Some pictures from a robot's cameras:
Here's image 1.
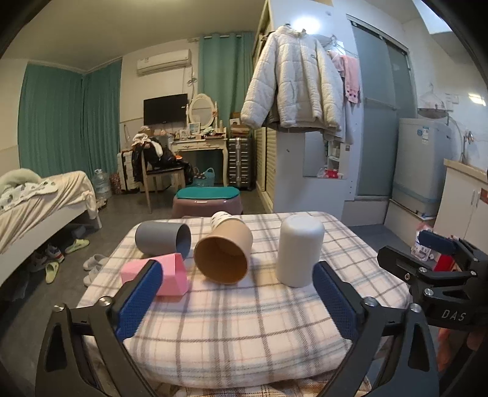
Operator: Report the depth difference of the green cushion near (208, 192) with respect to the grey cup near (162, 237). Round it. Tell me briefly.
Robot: Around 57 cm deeper.
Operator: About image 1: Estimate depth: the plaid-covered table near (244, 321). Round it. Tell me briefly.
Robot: Around 22 cm.
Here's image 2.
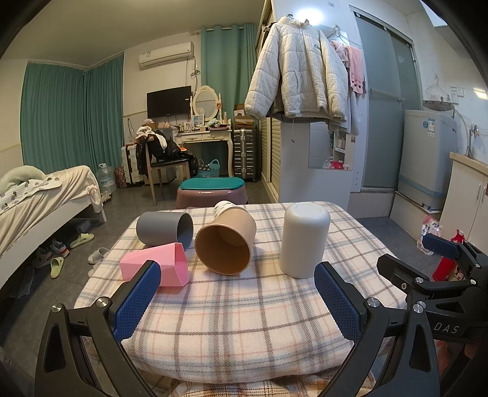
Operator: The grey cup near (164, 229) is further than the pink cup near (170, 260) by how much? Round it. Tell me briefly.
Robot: by 9 cm
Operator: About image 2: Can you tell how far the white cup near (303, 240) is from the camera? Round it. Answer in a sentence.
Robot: It's roughly 24 cm from the lens.
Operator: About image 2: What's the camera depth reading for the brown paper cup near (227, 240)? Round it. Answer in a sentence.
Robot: It's about 34 cm away.
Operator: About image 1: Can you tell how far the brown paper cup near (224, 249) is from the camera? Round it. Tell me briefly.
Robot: Roughly 34 cm.
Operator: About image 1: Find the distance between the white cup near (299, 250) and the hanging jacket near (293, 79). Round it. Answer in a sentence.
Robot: I'd say 105 cm.
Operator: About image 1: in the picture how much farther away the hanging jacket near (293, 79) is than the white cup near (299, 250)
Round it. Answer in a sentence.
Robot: I'd say 62 cm.
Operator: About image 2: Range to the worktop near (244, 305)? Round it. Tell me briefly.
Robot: Close to 22 cm.
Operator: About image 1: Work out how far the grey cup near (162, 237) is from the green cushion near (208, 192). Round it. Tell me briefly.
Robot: roughly 58 cm
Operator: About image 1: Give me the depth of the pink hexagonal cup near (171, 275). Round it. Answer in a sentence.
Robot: I'd say 23 cm.
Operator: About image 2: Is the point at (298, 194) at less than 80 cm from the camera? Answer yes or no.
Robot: no
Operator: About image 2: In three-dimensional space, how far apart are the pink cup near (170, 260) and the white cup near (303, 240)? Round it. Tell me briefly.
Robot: Looks like 18 cm.
